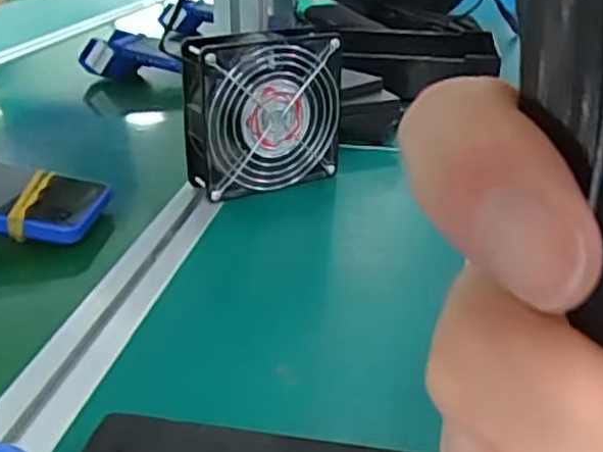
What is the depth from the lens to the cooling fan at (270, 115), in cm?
52.3
